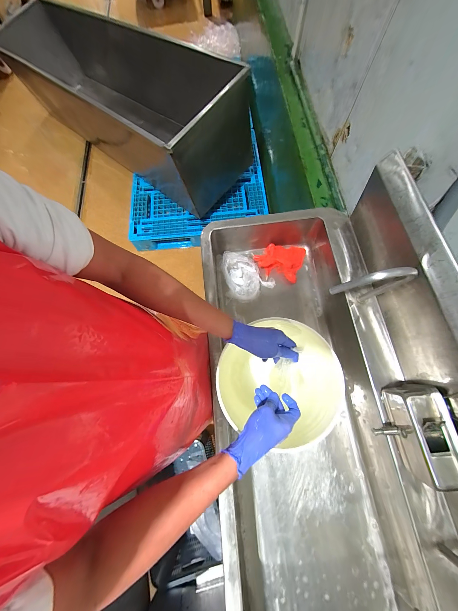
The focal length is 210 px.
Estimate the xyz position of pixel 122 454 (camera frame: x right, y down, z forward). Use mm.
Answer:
(-123, 172, 243)

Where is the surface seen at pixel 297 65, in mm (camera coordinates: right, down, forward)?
(428, -1491, 1310)

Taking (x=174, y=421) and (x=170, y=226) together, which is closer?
(x=174, y=421)

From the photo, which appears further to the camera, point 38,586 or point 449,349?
point 449,349

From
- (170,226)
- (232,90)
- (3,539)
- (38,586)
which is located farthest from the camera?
(170,226)

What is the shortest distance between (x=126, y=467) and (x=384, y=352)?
0.691 m

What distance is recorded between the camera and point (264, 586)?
624 mm

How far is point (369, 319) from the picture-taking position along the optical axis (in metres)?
0.657

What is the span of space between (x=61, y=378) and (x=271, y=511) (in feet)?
2.703

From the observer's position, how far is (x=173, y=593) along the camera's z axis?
36.41 inches

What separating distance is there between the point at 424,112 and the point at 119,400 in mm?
1029

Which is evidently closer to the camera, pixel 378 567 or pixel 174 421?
pixel 174 421

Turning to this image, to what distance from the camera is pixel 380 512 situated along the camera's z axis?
64.6cm

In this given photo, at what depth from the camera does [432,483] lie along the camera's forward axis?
0.446 m

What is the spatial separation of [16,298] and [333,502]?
0.958m

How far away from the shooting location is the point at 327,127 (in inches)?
41.46

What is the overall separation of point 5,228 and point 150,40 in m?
2.352

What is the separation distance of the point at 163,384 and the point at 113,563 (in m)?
0.222

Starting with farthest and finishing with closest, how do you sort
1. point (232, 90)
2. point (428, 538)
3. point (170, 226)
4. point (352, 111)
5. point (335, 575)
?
1. point (170, 226)
2. point (232, 90)
3. point (352, 111)
4. point (335, 575)
5. point (428, 538)

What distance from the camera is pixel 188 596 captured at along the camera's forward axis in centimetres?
90.1

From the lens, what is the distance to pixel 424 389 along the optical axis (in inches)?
19.58

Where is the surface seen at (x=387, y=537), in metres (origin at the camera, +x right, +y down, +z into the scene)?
(0.469, 0.687, 0.624)

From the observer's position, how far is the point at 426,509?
0.512 m
